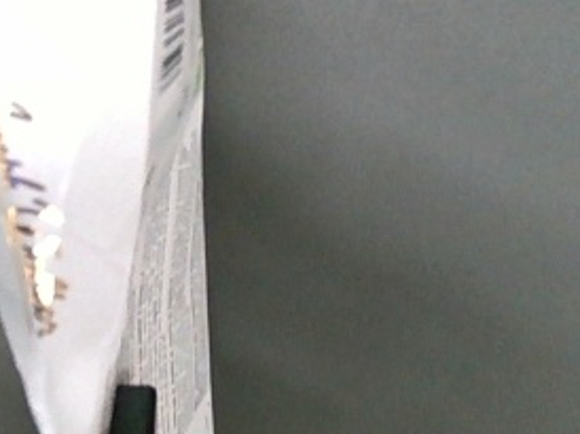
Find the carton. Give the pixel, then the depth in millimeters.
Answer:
(56, 111), 105 millimeters

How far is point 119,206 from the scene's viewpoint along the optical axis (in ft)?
0.37

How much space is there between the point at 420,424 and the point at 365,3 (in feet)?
0.41

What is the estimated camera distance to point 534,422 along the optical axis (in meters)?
0.26

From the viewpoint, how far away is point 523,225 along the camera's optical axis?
23.8 cm

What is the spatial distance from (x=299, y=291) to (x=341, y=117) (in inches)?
2.04

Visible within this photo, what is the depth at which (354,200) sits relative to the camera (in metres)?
0.23

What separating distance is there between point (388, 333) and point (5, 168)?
16.1 centimetres

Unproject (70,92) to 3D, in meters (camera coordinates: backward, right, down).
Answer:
(-0.105, -0.029, -0.017)

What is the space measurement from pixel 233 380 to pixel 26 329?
0.14 metres

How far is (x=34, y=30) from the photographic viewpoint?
4.04 inches

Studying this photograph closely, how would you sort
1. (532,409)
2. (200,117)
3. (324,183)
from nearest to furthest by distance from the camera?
(200,117) < (324,183) < (532,409)

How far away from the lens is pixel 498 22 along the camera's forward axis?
0.723 ft

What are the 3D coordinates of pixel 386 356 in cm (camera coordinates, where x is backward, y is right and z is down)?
(-24.9, 2.7, 4.0)

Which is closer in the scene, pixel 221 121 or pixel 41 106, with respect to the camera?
pixel 41 106

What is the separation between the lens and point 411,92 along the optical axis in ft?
0.74

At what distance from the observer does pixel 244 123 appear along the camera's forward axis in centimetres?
22.5

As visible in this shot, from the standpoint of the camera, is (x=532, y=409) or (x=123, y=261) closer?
(x=123, y=261)
